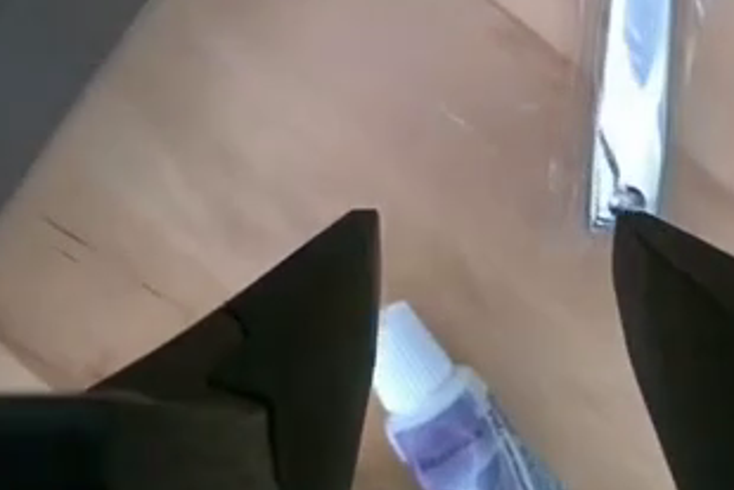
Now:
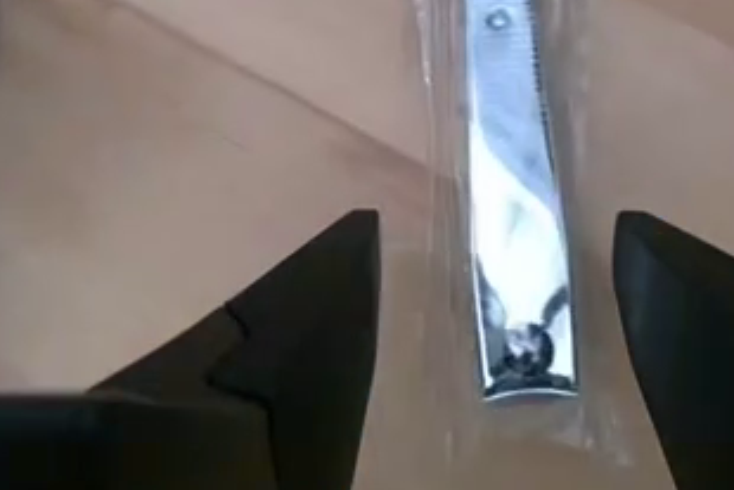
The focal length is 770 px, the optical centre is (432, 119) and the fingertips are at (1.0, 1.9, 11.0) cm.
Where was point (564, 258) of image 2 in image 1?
[660, 145]
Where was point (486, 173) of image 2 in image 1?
[615, 73]
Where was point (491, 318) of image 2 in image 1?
[602, 175]
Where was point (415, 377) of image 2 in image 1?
[536, 206]
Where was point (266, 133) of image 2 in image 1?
[441, 6]
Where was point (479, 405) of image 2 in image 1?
[585, 232]
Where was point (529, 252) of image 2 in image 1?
[636, 136]
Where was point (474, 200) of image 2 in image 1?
[605, 91]
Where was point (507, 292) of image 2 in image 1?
[617, 160]
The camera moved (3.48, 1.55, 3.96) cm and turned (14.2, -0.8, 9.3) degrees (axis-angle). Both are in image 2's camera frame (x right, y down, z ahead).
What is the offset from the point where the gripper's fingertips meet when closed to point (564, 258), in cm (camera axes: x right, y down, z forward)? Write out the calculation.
In image 1: (660, 145)
Lens distortion: small
Without the rotation = (660, 145) rotated by (-14.2, 0.8, -9.3) degrees = (697, 301)
Parallax in x = 697 - 564 = 133 px
Pixels from centre = 697 - 432 = 265 px
Depth = (focal length × move right - pixels from centre × move ahead) / parallax = (770 × 3.48 - 265 × 3.96) / 133 = (2679.6 - 1049.4) / 133 = 1630.2 / 133 = 12.3 cm
Right of the camera = (x - centre x) × depth / focal length = (564 - 432) × 12.3 / 770 = 2.1 cm
Down from the camera = (y - centre y) × depth / focal length = (258 - 119) × 12.3 / 770 = 2.2 cm
Offset = (right, down, depth) - fingertips = (2.1, 2.2, 12.3) - (1.0, 1.9, 11.0) = (1.1, 0.3, 1.3) cm
Would closing now pinch that exact spot? maybe
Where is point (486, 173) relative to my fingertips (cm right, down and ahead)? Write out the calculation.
In image 1: (615, 73)
Lens distortion: small
Without the rotation = (615, 73) rotated by (-14.2, 0.8, -9.3) degrees = (634, 234)
Parallax in x = 634 - 486 = 148 px
Pixels from centre = 634 - 432 = 202 px
Depth = (focal length × move right - pixels from centre × move ahead) / parallax = (770 × 3.48 - 202 × 3.96) / 148 = (2679.6 - 799.92) / 148 = 1879.68 / 148 = 12.7 cm
Right of the camera = (x - centre x) × depth / focal length = (486 - 432) × 12.7 / 770 = 0.9 cm
Down from the camera = (y - centre y) × depth / focal length = (173 - 119) × 12.7 / 770 = 0.9 cm
Offset = (right, down, depth) - fingertips = (0.9, 0.9, 12.7) - (1.0, 1.9, 11.0) = (-0.1, -1.0, 1.7) cm
Would closing now pinch that exact spot? no
